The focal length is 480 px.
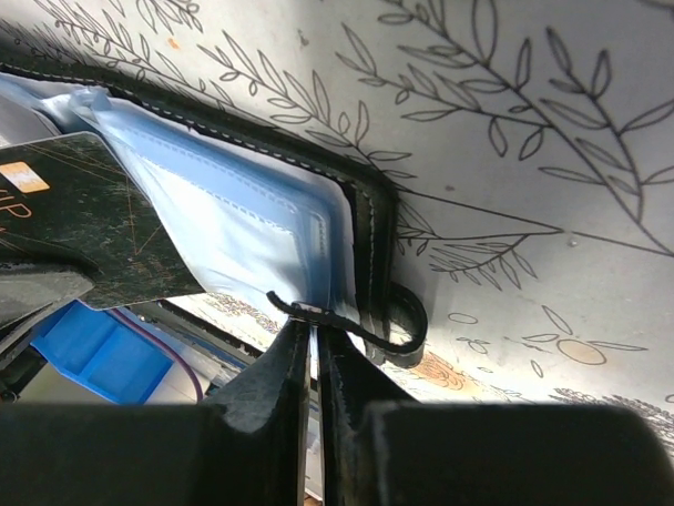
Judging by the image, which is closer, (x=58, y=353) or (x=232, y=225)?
(x=232, y=225)

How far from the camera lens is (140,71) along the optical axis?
0.319 feet

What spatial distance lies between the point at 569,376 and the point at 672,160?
0.069 metres

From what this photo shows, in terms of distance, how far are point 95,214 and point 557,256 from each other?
0.411ft

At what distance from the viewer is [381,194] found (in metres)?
0.085

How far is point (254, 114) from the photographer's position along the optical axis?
89mm

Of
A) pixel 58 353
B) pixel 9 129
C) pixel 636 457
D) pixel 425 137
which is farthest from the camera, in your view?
pixel 58 353

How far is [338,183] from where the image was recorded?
87 millimetres

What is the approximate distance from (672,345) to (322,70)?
73 mm

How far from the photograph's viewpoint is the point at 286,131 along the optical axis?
3.45 inches

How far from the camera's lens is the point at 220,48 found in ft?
0.256

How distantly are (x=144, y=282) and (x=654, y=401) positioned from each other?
16.0 centimetres

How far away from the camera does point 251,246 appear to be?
4.72 inches

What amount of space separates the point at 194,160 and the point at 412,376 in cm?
11.4

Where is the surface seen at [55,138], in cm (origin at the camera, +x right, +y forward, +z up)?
(-6.9, 11.5, 2.8)

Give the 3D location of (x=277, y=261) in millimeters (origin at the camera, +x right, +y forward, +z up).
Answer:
(-15, 118, -2)

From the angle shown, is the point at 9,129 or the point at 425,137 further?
the point at 9,129

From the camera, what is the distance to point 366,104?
0.072 m

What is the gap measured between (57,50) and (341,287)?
0.087m

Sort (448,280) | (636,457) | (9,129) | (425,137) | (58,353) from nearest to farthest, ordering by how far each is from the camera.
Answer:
(636,457) < (425,137) < (448,280) < (9,129) < (58,353)

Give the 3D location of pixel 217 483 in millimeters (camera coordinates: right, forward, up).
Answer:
(-10, 39, -19)

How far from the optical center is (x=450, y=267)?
0.321 ft

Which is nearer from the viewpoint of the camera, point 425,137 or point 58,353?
point 425,137
